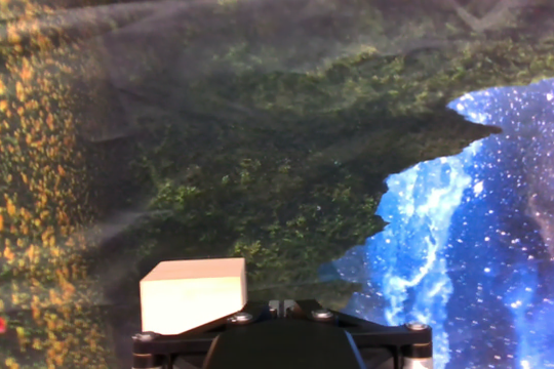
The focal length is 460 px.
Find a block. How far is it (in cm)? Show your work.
Location: (192, 293)
Edge pixels: (139, 299), (246, 294)
Span in pixels = √((246 − 139)² + (299 − 294)²) = 107 px
Physical span ≈ 6.4 cm
Depth = focal length × physical span / span in pixels = 460 × 6.4 / 107 = 27.5 cm
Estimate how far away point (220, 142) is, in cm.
33.3
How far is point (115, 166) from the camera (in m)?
0.33
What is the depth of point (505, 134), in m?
0.34
